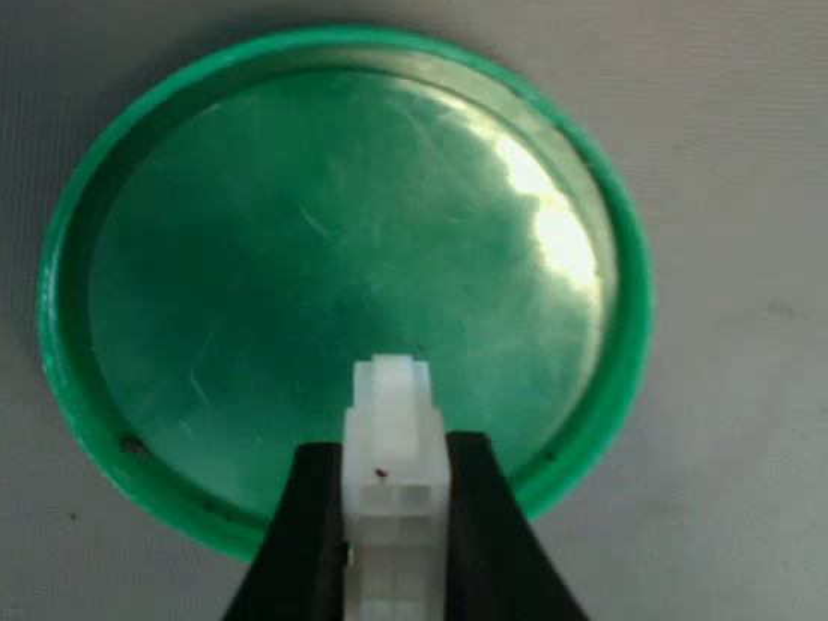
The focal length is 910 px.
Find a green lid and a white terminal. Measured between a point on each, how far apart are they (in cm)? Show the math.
Green lid: at (322, 199), depth ≈ 12.6 cm
White terminal: at (395, 477), depth ≈ 9.8 cm
Gap across the image ≈ 3.3 cm
Depth gap = 12.6 - 9.8 = 2.8 cm
Total distance = sqrt(gap across the image^2 + depth gap^2) = sqrt(3.3^2 + 2.8^2) = 4.3 cm
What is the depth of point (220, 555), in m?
0.149
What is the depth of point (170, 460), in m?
0.139
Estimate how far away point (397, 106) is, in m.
0.123
